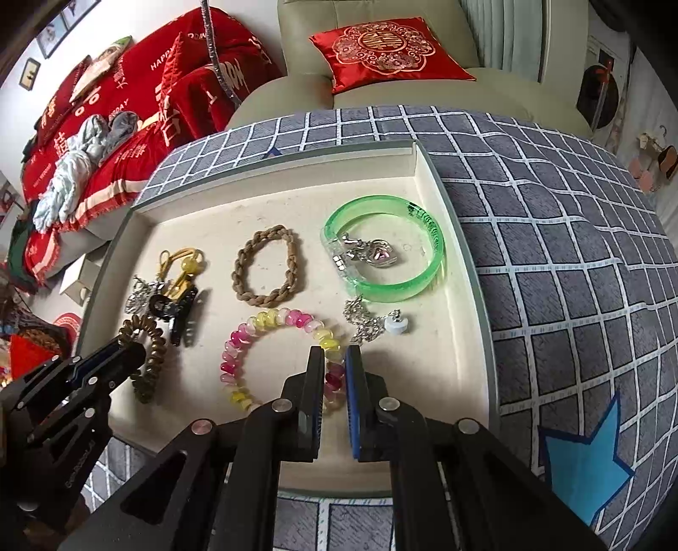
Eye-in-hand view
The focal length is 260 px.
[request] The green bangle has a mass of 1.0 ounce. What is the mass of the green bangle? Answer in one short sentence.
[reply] The green bangle has a mass of 1.0 ounce.
[request] If I'm looking through this camera, how far away is the white disc @ x=397, y=326?
[reply] The camera depth at the white disc @ x=397, y=326 is 0.133 meters.
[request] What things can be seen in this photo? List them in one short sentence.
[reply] There is a tray with bracelets, a green bangle, silver chains and a key-ring-like item on a checked cloth, with a red-covered sofa, an armchair and a red cushion behind.
[request] How far is the point at x=370, y=465 from where the picture was taken?
[reply] The estimated depth of the point at x=370, y=465 from the camera is 0.107 meters.
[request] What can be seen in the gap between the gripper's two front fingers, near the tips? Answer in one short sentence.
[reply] Part of a beaded bracelet, with pink beads, can be seen in the gap.
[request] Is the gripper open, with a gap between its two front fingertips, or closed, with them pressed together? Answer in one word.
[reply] Open
[request] What is the distance between the white disc @ x=397, y=326 and the point at x=448, y=257, measured point to point?
[reply] The vector from the white disc @ x=397, y=326 to the point at x=448, y=257 has a length of 0.050 meters.
